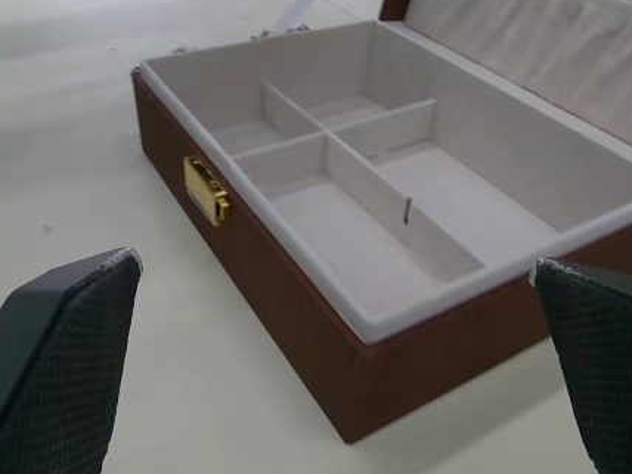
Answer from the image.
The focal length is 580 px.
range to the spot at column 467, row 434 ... 22 centimeters
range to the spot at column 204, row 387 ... 22 centimeters
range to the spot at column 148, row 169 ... 33 centimeters
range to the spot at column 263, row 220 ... 22 centimeters
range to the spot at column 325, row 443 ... 21 centimeters
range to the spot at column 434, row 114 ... 35 centimeters
